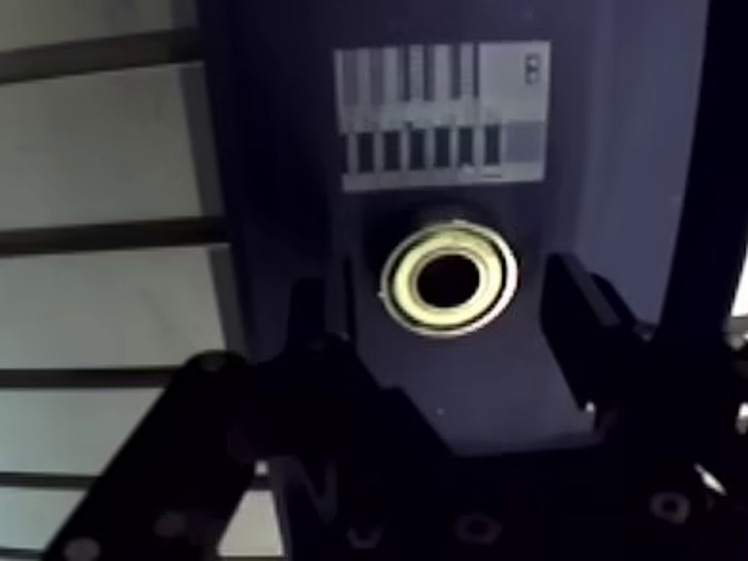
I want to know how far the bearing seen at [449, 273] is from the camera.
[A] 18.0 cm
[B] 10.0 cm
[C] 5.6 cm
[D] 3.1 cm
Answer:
[A]
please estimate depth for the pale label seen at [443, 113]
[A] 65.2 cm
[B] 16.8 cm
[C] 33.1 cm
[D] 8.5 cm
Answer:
[B]
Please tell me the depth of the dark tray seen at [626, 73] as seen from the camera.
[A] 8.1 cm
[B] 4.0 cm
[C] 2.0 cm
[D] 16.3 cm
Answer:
[D]
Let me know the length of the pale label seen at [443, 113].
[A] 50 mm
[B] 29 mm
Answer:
[A]
